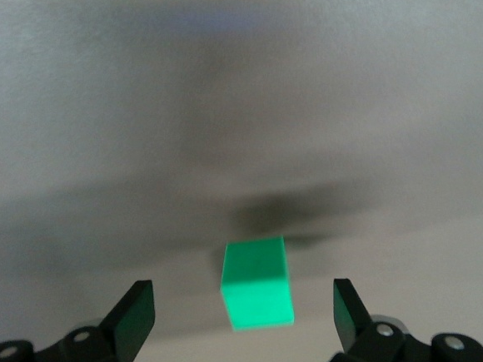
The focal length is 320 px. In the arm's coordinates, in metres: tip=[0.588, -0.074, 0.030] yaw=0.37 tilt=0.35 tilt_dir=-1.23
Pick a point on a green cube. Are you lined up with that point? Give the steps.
Green cube: at (257, 282)
Going straight down, the gripper lands at: (247, 236)
Offset right in the picture ≈ 0.006 m
Offset up in the picture ≈ -0.006 m
Picture right, in the arm's axes = (cos(yaw), sin(yaw)) = (cos(0.37), sin(0.37)) = (0.932, 0.362)
Picture up, in the arm's axes = (-sin(yaw), cos(yaw)) = (-0.362, 0.932)
Move = offset right · picture right + offset up · picture up = 0.006 · (0.932, 0.362) + (-0.006) · (-0.362, 0.932) = (0.008, -0.003) m
New position = tip + move = (0.588, -0.074) + (0.008, -0.003) = (0.596, -0.077) m
Distance to move = √(0.008² + (-0.003)²) = 0.009 m
Lined up (within 0.02 m)? 0.009 < 0.02, so yes
